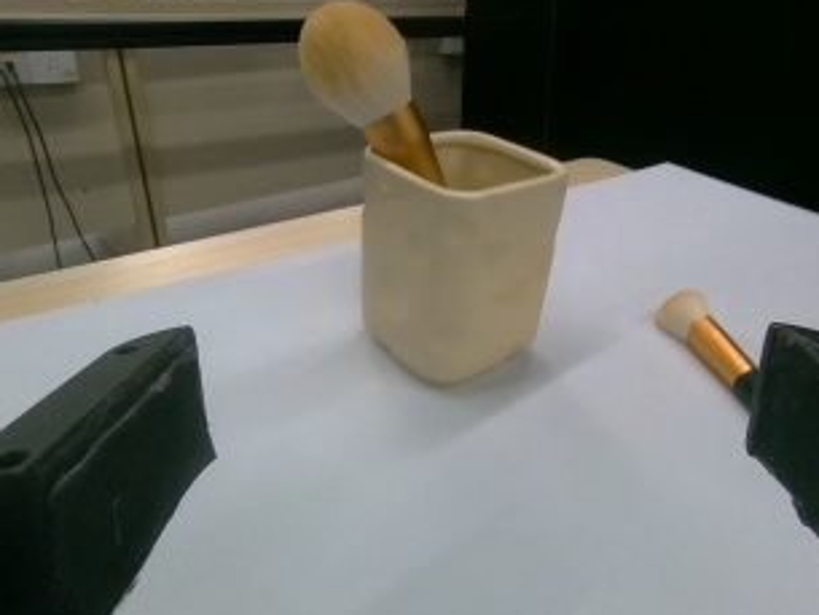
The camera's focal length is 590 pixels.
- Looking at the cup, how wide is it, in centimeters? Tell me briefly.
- Somewhere near 9.5 cm.
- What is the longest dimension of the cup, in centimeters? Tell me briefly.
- Around 13.6 cm long.
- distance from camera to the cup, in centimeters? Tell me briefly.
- 25.3 cm from the camera.
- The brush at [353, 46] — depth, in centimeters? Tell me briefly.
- About 25.4 cm.
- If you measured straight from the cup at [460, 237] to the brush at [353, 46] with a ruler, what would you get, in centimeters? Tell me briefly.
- Around 9.6 cm, point to point.
